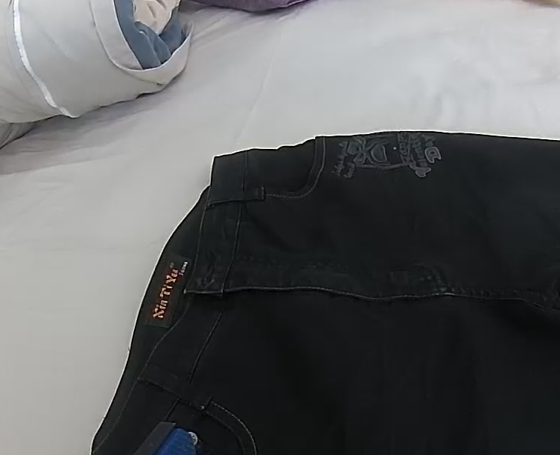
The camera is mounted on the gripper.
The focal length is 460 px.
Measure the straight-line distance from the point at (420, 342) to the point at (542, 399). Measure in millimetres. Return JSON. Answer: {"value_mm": 103}
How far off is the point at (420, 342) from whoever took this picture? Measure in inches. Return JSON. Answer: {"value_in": 12.9}
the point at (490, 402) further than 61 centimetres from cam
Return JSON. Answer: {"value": false}
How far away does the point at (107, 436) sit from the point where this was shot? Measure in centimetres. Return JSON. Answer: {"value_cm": 32.3}
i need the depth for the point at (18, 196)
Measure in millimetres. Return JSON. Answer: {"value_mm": 647}
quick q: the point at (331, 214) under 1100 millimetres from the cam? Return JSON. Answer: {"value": true}
